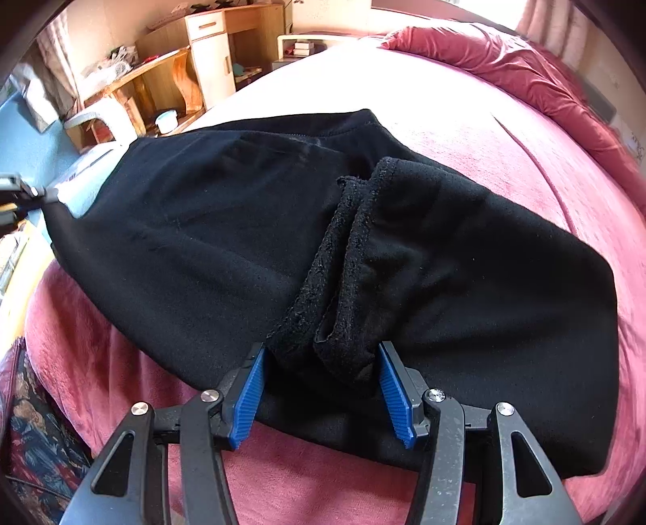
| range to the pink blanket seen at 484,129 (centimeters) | 25.9 |
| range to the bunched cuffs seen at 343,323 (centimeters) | 10.0 |
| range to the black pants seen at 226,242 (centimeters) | 14.5 |
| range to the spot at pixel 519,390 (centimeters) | 9.5 |
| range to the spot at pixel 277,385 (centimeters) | 11.1 |
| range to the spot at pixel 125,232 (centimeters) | 15.4 |
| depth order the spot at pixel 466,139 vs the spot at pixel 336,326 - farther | spot at pixel 466,139 |
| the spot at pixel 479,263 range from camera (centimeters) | 11.8 |
